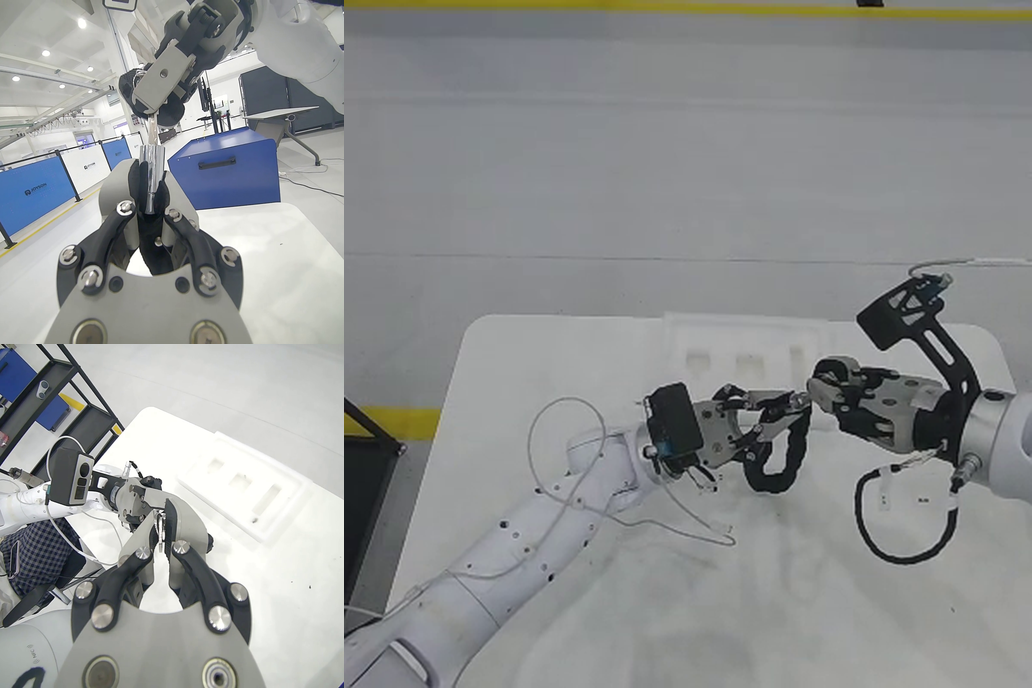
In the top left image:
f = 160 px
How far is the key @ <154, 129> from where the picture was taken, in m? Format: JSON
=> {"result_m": 0.124}
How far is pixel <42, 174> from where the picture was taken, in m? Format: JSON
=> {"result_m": 2.573}
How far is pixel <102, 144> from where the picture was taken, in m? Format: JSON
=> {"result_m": 4.299}
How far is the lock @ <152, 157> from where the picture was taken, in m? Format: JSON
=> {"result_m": 0.113}
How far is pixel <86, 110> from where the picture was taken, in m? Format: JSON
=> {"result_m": 5.914}
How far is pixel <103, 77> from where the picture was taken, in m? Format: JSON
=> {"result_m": 5.233}
